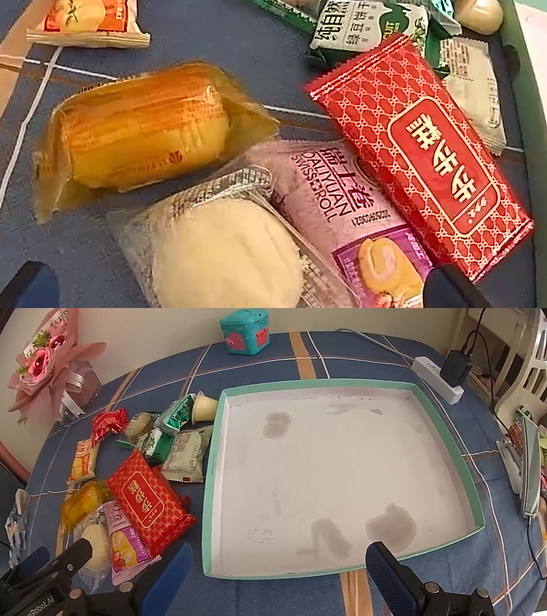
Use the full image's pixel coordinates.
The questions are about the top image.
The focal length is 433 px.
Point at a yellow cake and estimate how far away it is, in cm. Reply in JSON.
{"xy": [142, 131], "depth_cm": 16.9}
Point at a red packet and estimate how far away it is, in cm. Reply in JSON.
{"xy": [423, 152], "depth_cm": 17.0}
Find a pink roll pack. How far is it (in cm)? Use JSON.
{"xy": [354, 223], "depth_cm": 16.0}
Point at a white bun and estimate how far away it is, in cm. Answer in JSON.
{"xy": [226, 279], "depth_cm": 14.7}
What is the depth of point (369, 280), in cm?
14.8
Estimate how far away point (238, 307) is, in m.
0.143
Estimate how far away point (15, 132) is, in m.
0.214
